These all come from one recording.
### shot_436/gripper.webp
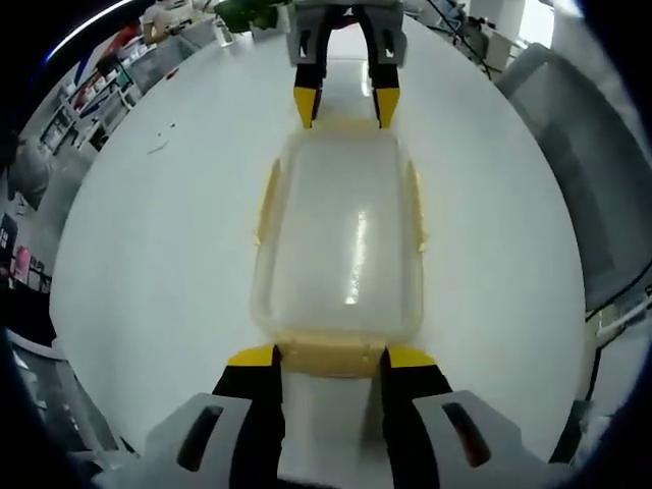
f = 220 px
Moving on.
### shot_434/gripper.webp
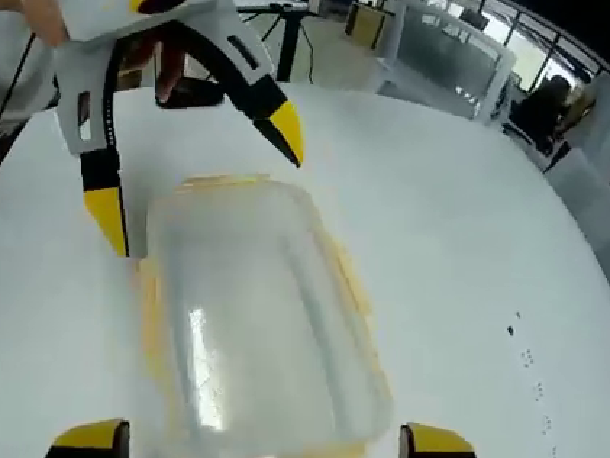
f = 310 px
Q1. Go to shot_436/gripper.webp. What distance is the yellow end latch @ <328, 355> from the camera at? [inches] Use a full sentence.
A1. Measured from the camera, the yellow end latch @ <328, 355> is 4.6 inches away.

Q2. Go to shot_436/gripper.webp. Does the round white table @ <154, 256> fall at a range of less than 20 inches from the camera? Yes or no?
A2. Yes

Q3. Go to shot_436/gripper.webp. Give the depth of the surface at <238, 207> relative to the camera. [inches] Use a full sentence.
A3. From where the picture was taken, the surface at <238, 207> is about 7.0 inches away.

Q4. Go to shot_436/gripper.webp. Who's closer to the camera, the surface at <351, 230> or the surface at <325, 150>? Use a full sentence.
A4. Comparing how far the surface at <351, 230> and the surface at <325, 150> are from the camera, the nearer is the surface at <351, 230>.

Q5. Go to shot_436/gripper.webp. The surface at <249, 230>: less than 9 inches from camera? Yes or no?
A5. Yes

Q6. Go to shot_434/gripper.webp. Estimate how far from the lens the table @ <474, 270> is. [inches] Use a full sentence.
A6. From where the picture was taken, the table @ <474, 270> is about 12.0 inches away.

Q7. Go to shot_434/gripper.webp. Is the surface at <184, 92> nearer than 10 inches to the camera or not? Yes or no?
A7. No

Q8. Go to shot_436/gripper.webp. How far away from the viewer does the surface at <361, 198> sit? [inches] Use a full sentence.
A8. The camera is separated from the surface at <361, 198> by 6.5 inches.

